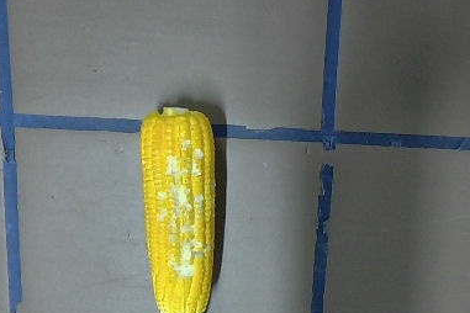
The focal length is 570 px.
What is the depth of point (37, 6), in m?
0.406
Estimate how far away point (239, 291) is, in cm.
45.9
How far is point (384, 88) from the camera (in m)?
0.429
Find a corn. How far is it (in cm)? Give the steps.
Pixel: (177, 143)
Endpoints: (146, 227), (212, 227)
Apparent span = 212 - 146 = 66 px
Real span ~ 4.6 cm
Distance from the camera = focal length * real span / apparent span = 570 * 4.6 / 66 = 39.7 cm
